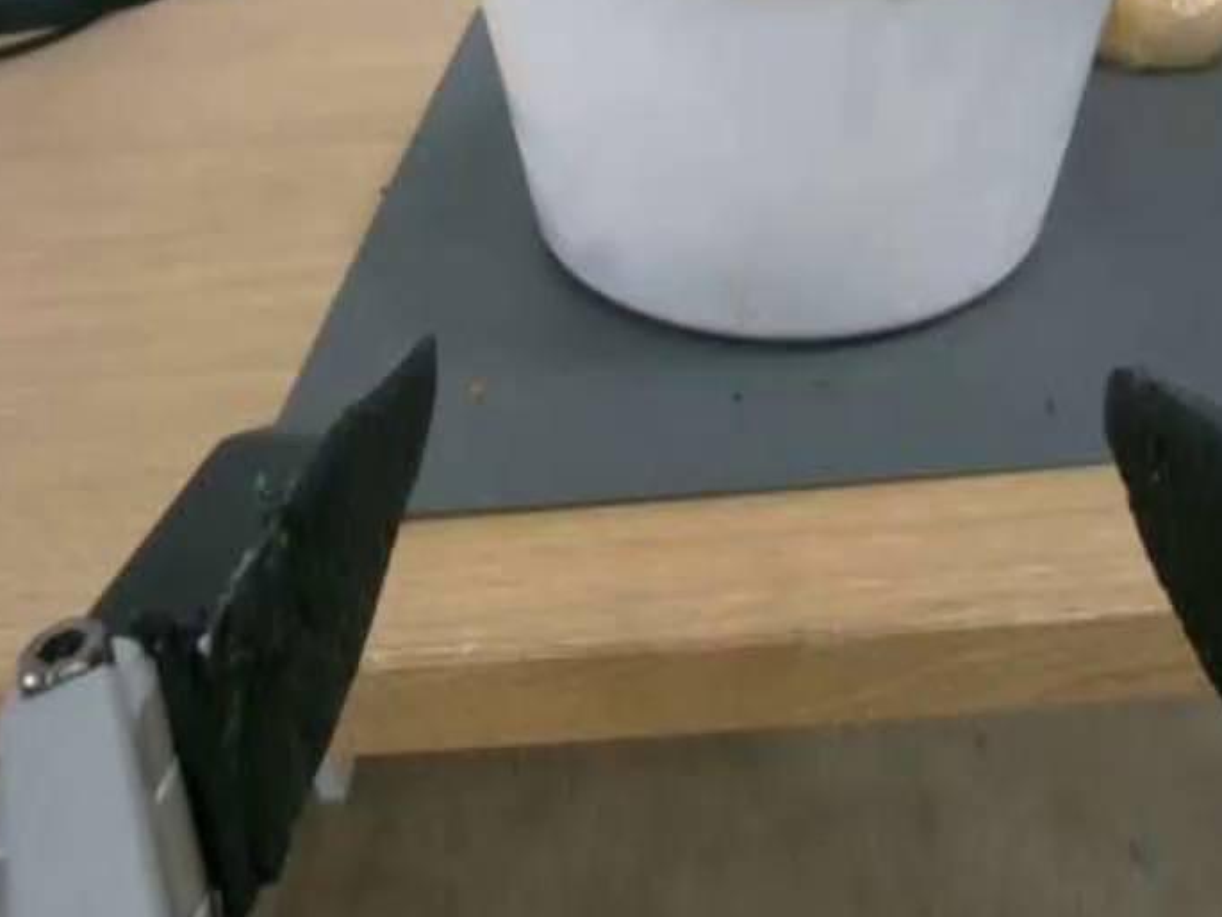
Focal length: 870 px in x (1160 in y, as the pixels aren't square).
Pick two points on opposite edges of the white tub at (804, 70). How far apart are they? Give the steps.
Actual span ~ 17.4 cm
Edge pixels: (507, 85), (1089, 57)
Apparent span = sqrt((1089 - 507)**2 + (85 - 57)**2) = 583 px
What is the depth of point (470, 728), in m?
0.206
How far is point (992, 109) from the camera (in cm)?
23.6
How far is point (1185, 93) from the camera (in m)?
0.401
